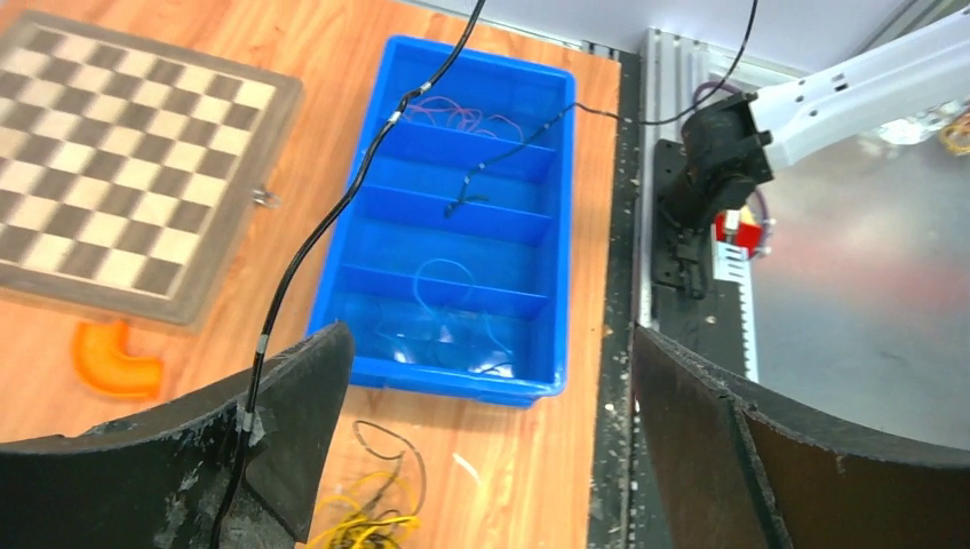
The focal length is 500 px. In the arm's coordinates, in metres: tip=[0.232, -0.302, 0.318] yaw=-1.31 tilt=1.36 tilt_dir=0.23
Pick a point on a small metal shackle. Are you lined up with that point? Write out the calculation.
Small metal shackle: at (267, 197)
Where the gripper would land if lowered vertically: (445, 459)
Offset right in the image: about -0.190 m
Offset up in the image: about 0.241 m
Image right, in the arm's axes = (cos(yaw), sin(yaw)) = (cos(-1.31), sin(-1.31)) = (0.258, -0.966)
Image up, in the arm's axes = (-sin(yaw), cos(yaw)) = (0.966, 0.258)
Move = offset right * image right + offset up * image up = -0.190 * (0.258, -0.966) + 0.241 * (0.966, 0.258) = (0.184, 0.246) m
Goal = tip + move = (0.232, -0.302) + (0.184, 0.246) = (0.416, -0.056) m
Length of the move = sqrt(0.184^2 + 0.246^2) = 0.307 m
Lined up (within 0.02 m)? 0.307 >= 0.02, so no
